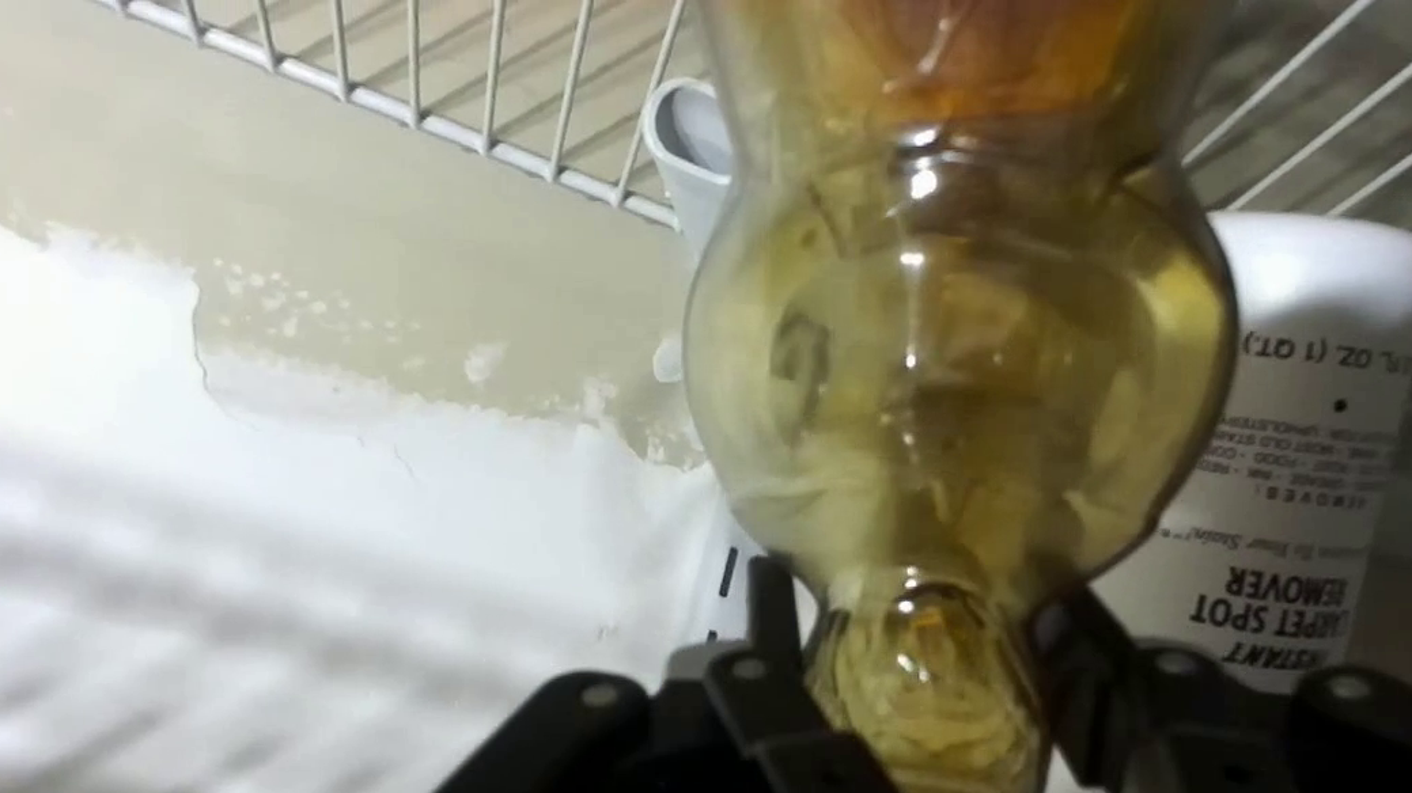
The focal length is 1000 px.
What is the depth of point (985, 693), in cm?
13.8
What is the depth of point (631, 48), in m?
0.437
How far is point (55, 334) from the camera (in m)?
0.335
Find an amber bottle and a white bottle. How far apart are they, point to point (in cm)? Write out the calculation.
Amber bottle: pixel (954, 337), depth ~ 13.2 cm
White bottle: pixel (1294, 436), depth ~ 25.8 cm
Offset across the image ~ 11.6 cm
Depth offset = 25.8 - 13.2 = 12.6 cm
Total distance = sqrt(offset across the image**2 + depth offset**2) = sqrt(11.6**2 + 12.6**2) = 17.1 cm
